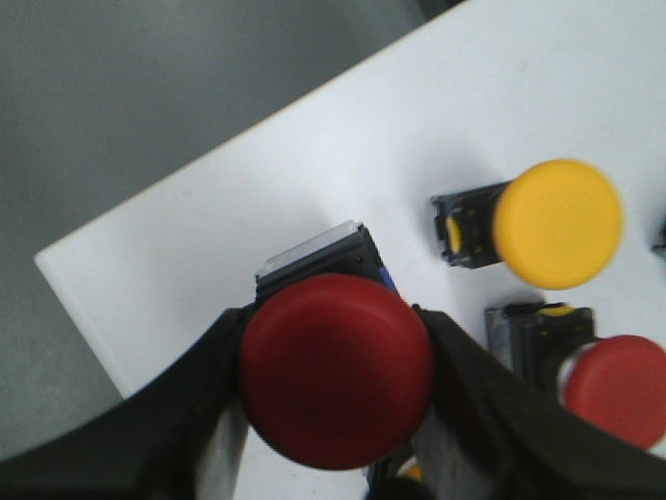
<question>Which way should the camera pan to bring the yellow cap located at column 558, row 214 to the centre of the view, left or right?</question>
<answer>Right.</answer>
<question>A tray lid slides in from the camera's right side. Which is hidden first: the red-capped button located at column 338, row 365 or the yellow cap located at column 558, row 214?</question>
<answer>The yellow cap.</answer>
<question>Sorting by position in the frame with the highest in the image listed first, which of the yellow cap located at column 558, row 214 or the red-capped button located at column 338, row 365 comes first?</question>
<answer>The yellow cap.</answer>
<question>If the arm drove the camera straight at either of the yellow cap located at column 558, row 214 or the red-capped button located at column 338, row 365 at the same speed, which would leave less time to stop before impact?</question>
<answer>The red-capped button.</answer>
